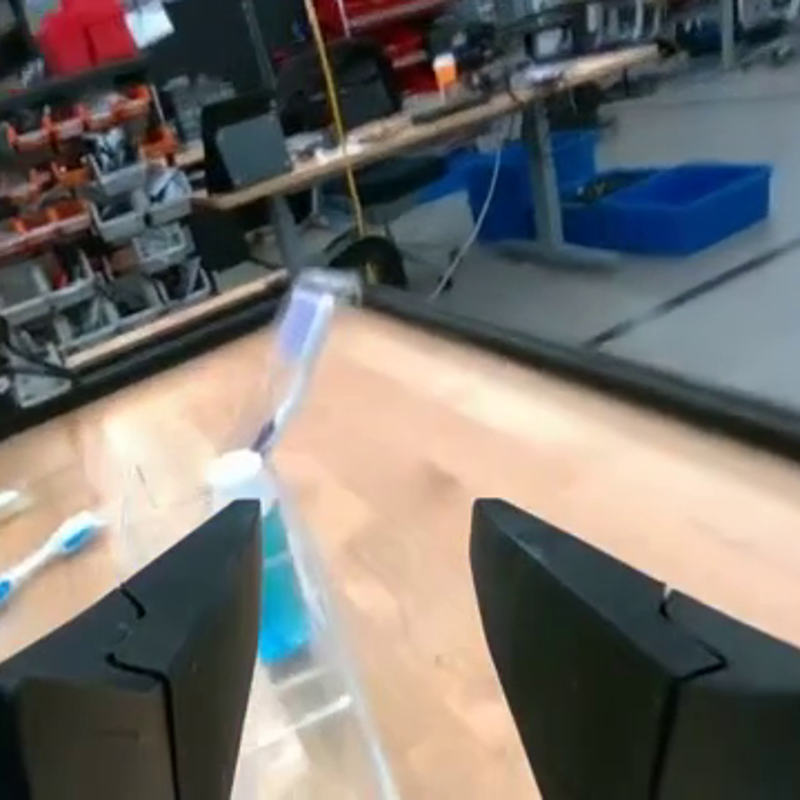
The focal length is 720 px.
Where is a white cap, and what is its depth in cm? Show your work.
Position in the image: (236, 476)
Edges: (207, 481), (272, 481)
Size in pixels = 272 - 207 = 65 px
Physical size ~ 2.6 cm
Depth = focal length * physical size / size in pixels = 720 * 2.6 / 65 = 28.8 cm
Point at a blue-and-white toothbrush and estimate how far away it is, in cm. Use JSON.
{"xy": [83, 525], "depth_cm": 45.5}
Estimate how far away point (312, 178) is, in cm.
220.2
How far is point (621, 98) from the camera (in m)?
5.289
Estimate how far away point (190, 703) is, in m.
0.065
